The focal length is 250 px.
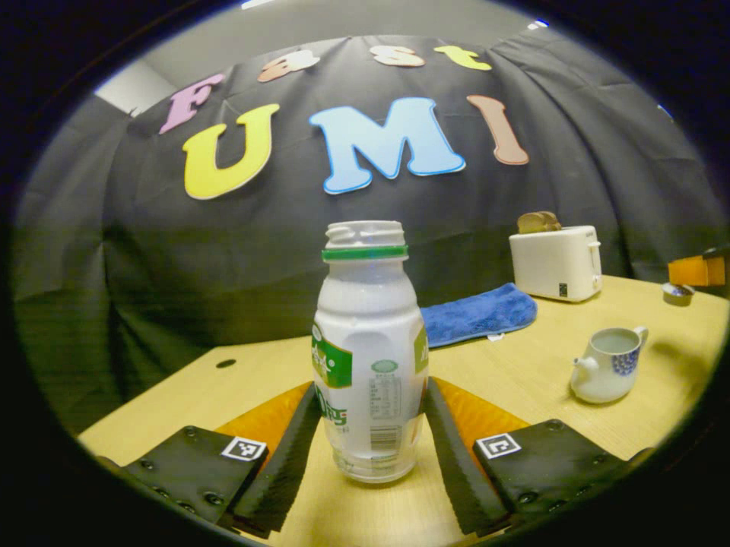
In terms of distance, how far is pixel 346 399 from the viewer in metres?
0.094

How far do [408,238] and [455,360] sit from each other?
33.9cm

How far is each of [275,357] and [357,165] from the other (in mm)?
545

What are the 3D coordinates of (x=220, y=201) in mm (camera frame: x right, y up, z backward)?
(-409, 232, -573)

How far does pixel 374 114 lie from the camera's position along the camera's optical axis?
1.745ft

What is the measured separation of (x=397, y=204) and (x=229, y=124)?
2.061ft

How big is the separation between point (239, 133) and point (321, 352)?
2.577 ft

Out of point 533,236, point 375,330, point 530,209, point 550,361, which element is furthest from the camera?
point 530,209

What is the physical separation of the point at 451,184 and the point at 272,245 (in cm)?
48.0

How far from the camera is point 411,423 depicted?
0.334ft

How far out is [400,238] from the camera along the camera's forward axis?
10.2 cm

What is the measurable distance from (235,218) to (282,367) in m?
0.448

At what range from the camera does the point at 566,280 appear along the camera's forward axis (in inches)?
14.17

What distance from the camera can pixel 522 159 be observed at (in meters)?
0.529

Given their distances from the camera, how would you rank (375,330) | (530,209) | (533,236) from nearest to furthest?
(375,330), (533,236), (530,209)

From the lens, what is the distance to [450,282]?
1.881ft

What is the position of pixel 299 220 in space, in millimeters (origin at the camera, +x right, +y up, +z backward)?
(-159, 147, -569)

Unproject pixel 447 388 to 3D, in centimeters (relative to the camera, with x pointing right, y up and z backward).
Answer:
(4.5, -7.1, -11.3)

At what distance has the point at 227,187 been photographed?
1.862 feet

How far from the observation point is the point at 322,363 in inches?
3.89

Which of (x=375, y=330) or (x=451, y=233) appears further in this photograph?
(x=451, y=233)

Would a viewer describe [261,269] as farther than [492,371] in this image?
Yes

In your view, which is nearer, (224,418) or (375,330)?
(375,330)
